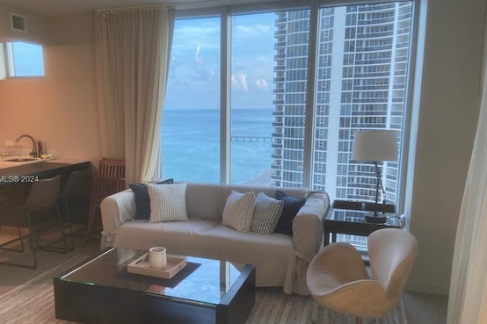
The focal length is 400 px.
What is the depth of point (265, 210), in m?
3.555
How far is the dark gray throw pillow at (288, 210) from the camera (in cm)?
354.3
